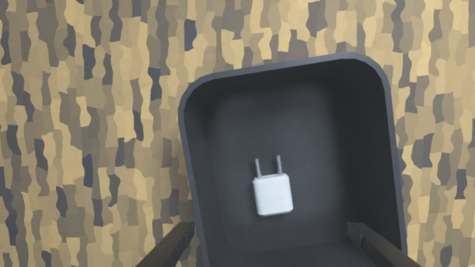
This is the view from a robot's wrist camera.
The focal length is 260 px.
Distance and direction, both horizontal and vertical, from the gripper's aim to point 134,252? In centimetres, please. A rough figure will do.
left: 12 cm, down: 7 cm

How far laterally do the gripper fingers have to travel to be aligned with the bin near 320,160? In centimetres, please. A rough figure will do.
right: 5 cm

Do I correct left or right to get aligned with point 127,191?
left

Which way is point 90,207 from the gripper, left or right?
left

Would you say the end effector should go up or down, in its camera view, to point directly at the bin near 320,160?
up

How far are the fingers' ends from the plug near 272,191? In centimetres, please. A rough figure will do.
approximately 8 cm

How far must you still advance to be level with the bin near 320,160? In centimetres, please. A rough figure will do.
approximately 10 cm

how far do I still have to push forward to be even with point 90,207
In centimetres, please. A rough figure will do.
approximately 10 cm

